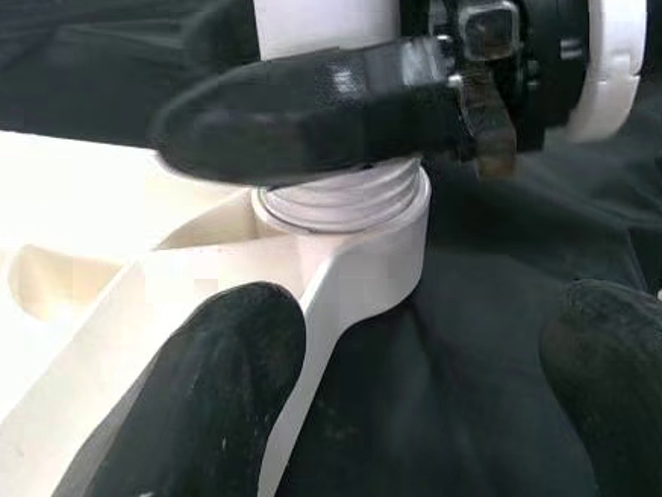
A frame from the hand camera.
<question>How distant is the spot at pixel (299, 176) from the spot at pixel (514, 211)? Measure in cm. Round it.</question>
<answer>Estimated: 13 centimetres.</answer>
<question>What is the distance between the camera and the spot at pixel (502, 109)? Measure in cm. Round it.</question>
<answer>I'd estimate 14 centimetres.</answer>
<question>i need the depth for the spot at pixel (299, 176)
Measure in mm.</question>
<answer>142 millimetres or so.</answer>
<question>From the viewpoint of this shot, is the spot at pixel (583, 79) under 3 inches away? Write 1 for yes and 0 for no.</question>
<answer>0</answer>
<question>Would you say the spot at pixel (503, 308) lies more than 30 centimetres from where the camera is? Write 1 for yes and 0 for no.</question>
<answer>0</answer>
